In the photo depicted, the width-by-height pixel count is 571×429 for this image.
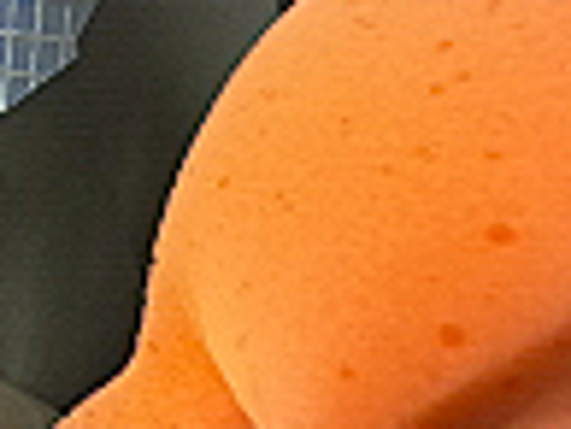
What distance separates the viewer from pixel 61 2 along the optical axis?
629 mm

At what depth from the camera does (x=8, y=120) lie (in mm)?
380

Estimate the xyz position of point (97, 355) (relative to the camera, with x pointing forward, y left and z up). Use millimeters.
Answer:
(322, 123, -93)

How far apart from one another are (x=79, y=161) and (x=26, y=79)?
41.5cm

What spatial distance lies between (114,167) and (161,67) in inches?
2.51

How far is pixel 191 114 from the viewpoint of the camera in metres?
0.259

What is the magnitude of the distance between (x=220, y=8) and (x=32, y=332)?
0.258 metres

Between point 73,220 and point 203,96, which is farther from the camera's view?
point 73,220

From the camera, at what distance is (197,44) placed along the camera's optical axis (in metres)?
0.256

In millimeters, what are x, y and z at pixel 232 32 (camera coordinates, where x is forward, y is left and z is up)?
(245, 26, 87)

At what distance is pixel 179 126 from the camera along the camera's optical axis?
0.263 meters

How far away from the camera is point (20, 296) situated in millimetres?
357

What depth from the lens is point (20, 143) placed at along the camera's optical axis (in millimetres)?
370

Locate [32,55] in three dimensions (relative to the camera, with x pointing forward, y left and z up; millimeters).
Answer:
(654, 338, 214)

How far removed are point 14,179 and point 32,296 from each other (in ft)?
0.301

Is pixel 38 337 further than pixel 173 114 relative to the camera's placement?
Yes

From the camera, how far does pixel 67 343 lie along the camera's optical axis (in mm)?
334

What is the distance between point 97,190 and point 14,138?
4.17 inches

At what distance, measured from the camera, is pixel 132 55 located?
0.277m

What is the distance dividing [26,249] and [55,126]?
0.093m
